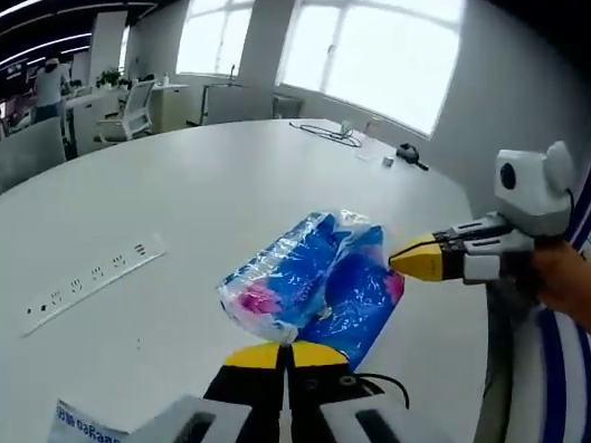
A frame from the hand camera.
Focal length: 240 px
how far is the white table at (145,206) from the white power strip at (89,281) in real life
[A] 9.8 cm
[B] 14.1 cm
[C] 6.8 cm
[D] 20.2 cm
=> D
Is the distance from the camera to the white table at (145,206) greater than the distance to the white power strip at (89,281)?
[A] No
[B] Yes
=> B
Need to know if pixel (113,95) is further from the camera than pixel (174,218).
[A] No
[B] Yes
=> B
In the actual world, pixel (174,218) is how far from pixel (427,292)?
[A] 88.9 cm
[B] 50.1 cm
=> B
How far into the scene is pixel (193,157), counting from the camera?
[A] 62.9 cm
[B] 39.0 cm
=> A
